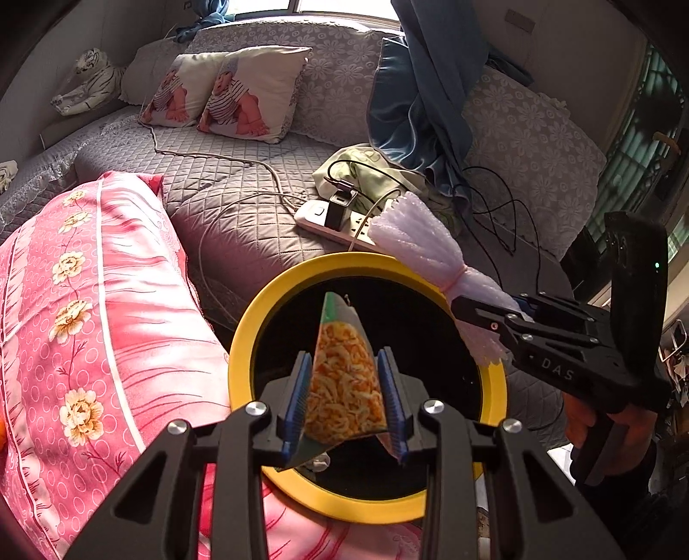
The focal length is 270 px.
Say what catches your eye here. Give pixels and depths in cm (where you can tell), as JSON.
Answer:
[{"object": "pink floral quilt", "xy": [94, 310]}, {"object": "snack wrapper", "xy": [344, 378], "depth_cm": 9.3}]

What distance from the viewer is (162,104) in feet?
2.27

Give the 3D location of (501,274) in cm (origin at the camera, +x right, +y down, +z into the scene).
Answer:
(36.0, -4.2, 53.3)

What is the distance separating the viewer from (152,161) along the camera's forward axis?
538mm

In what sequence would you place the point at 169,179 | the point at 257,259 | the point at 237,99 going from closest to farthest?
the point at 257,259
the point at 169,179
the point at 237,99

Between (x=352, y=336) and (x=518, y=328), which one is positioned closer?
(x=352, y=336)

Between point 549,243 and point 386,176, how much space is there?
62.7 centimetres

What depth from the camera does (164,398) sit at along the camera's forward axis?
0.15 metres

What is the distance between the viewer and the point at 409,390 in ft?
0.30

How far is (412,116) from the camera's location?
55.7 cm

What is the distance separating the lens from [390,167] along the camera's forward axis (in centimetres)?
55.3

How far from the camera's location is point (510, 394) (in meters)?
0.34

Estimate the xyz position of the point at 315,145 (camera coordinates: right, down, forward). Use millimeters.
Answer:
(-95, -486, 776)

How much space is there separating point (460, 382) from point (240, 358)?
0.794 feet

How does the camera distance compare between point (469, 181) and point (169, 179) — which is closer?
point (169, 179)

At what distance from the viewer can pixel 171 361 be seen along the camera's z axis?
0.18 metres

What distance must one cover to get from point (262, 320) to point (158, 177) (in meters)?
0.45

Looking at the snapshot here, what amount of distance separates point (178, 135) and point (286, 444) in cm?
103.9
